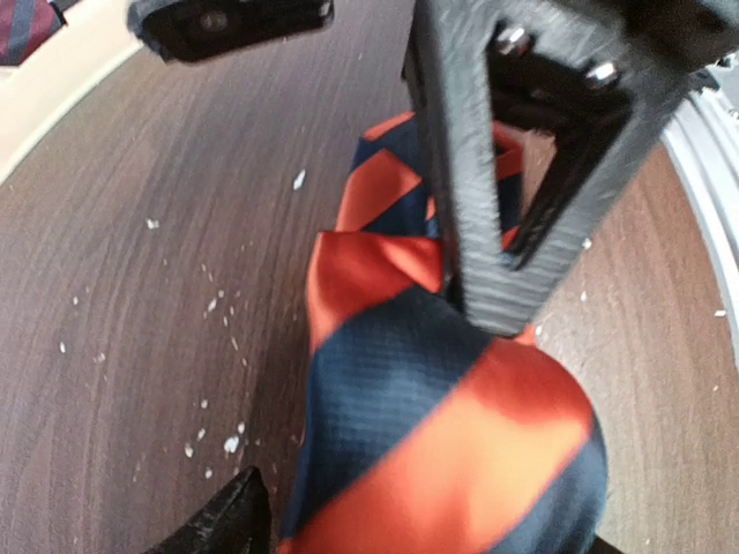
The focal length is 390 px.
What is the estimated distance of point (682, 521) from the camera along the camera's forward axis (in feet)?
0.28

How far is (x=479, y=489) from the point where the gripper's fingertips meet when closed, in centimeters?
5.0

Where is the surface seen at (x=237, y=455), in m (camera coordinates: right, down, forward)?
(-0.044, 0.051, 0.107)

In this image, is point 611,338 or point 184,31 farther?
point 611,338

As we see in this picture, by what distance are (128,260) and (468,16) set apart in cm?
15.3

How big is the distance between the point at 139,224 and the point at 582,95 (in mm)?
172

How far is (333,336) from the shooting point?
0.199 ft

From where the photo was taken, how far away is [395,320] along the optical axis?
0.204 ft

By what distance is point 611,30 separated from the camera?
60 millimetres

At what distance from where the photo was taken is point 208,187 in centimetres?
15.6

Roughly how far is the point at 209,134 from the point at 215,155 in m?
0.02

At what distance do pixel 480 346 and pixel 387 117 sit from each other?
5.52 inches

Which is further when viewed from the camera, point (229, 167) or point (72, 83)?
point (72, 83)

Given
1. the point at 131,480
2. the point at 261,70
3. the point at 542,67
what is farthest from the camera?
the point at 261,70

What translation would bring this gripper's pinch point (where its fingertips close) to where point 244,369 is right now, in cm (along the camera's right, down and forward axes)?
(-4.5, -2.7, 2.6)

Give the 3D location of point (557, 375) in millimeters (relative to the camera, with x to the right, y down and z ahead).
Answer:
(31, 15, 63)

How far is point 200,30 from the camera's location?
0.270 ft

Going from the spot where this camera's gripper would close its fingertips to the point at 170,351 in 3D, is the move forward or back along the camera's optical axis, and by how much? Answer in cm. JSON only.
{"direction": "forward", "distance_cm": 2.9}

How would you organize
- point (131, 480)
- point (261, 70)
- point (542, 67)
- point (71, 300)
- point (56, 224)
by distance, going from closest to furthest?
point (542, 67), point (131, 480), point (71, 300), point (56, 224), point (261, 70)

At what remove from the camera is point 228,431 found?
0.11 meters

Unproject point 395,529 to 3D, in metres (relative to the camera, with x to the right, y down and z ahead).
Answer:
(0.002, 0.035, 0.049)

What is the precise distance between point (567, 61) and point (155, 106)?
0.739 ft

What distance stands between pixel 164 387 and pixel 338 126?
132 millimetres

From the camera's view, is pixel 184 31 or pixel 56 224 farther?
pixel 56 224

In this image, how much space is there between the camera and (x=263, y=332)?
0.12 meters

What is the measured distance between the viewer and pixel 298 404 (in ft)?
0.37

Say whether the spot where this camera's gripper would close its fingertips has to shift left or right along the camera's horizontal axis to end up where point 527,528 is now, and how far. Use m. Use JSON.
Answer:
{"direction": "right", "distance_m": 0.022}
